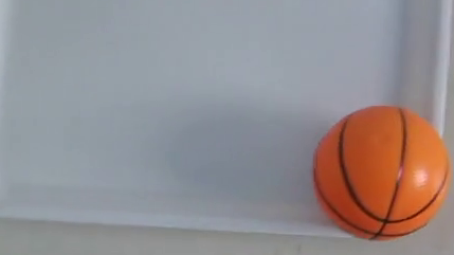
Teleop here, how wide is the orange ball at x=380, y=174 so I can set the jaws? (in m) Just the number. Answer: 0.06
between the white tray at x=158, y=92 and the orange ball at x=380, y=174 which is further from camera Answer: white tray
